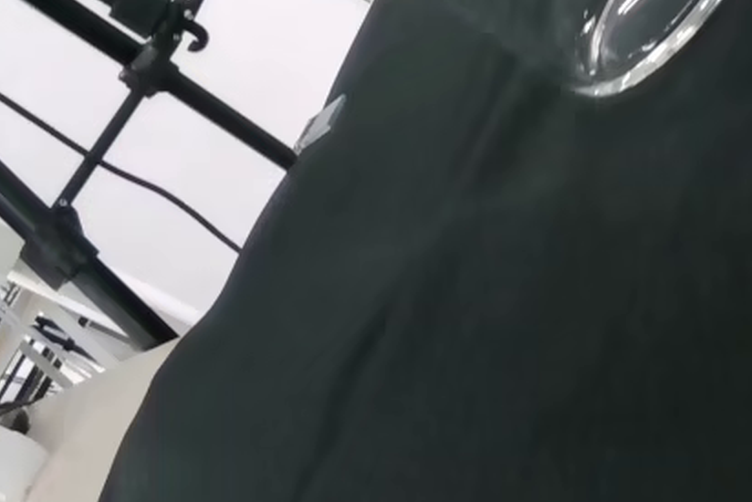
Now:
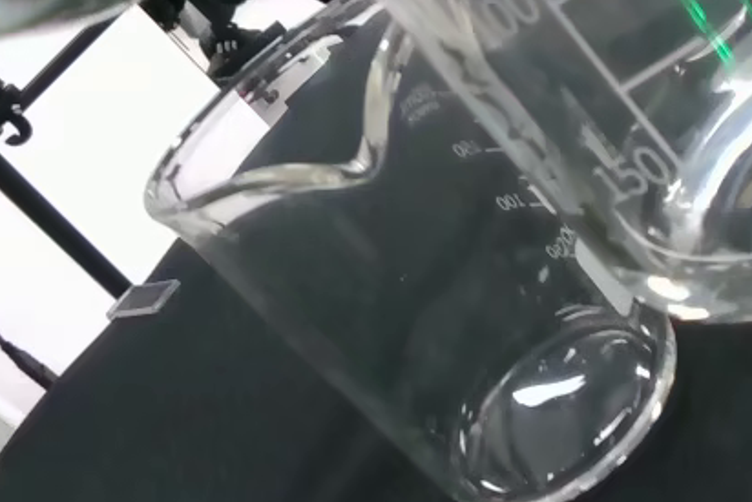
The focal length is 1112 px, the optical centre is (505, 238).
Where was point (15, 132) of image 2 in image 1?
[194, 38]
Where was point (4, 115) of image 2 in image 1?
[179, 25]
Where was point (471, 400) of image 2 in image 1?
[585, 7]
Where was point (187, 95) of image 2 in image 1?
hidden
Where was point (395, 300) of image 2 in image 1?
out of view
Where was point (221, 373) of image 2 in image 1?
[386, 134]
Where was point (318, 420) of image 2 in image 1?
[466, 117]
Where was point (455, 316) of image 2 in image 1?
out of view
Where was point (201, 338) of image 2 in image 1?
[367, 120]
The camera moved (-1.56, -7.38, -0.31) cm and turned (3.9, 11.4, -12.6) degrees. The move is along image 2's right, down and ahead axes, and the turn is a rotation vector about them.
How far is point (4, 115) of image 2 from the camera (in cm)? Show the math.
Same point in image 1: (179, 25)
Lens distortion: small
With the camera's turn undone = (179, 25) rotated by (-3.9, -11.4, 12.6) degrees = (-20, -7)
Parallax in y = -7 - 115 = -122 px
Pixels from centre = -7 - 238 = -245 px
Depth = (focal length × move down - pixels from centre × move ahead) / parallax = (1112 × (-7.38) - (-245) × (-0.31)) / (-122) = (-8206.56 - 75.95) / (-122) = -8282.51 / (-122) = 67.9 cm
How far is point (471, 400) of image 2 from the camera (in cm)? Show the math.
Same point in image 1: (585, 7)
Lens distortion: small
With the camera's turn undone = (585, 7) rotated by (-3.9, -11.4, 12.6) degrees = (405, 83)
Parallax in y = 83 - 400 = -317 px
Pixels from centre = 83 - 238 = -155 px
Depth = (focal length × move down - pixels from centre × move ahead) / parallax = (1112 × (-7.38) - (-155) × (-0.31)) / (-317) = (-8206.56 - 48.05) / (-317) = -8254.61 / (-317) = 26.0 cm
